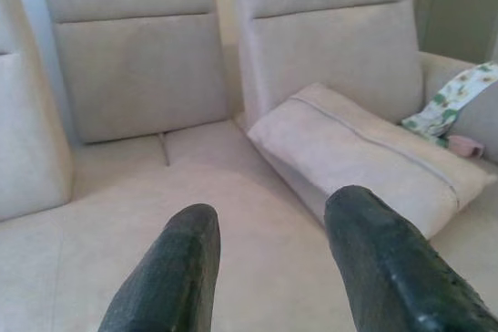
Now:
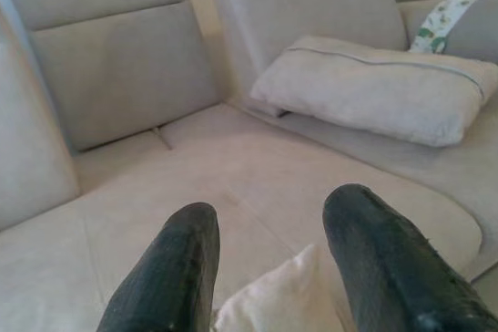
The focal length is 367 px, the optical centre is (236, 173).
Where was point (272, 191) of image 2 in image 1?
[236, 251]
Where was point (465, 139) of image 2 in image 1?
[434, 238]
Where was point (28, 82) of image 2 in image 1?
[37, 90]
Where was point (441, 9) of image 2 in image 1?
[463, 78]
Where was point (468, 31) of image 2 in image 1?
[480, 111]
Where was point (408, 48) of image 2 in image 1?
[420, 110]
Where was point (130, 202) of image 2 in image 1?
[108, 227]
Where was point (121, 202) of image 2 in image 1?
[100, 224]
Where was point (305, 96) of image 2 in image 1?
[295, 154]
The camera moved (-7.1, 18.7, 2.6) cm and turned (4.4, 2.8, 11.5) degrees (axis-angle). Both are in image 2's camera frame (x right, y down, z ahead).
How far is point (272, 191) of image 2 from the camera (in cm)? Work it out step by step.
In image 1: (236, 251)
Lens distortion: small
With the camera's turn undone = (236, 251) rotated by (-4.4, -2.8, -11.5) degrees = (237, 281)
Shift in y = 281 − 191 = 90 px
Pixels from centre = 281 − 173 = 108 px
Depth = (focal length × move down − pixels from centre × move ahead) ÷ shift = (367 × 18.7 − 108 × 2.6) ÷ 90 = (6862.9 − 280.8) ÷ 90 = 6582.1 ÷ 90 = 73.1 cm
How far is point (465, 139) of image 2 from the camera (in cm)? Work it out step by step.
In image 1: (434, 238)
Lens distortion: small
With the camera's turn undone = (434, 238) rotated by (-4.4, -2.8, -11.5) degrees = (425, 226)
Shift in y = 226 − 139 = 87 px
Pixels from centre = 226 − 173 = 53 px
Depth = (focal length × move down − pixels from centre × move ahead) ÷ shift = (367 × 18.7 − 53 × 2.6) ÷ 87 = (6862.9 − 137.8) ÷ 87 = 6725.1 ÷ 87 = 77.3 cm
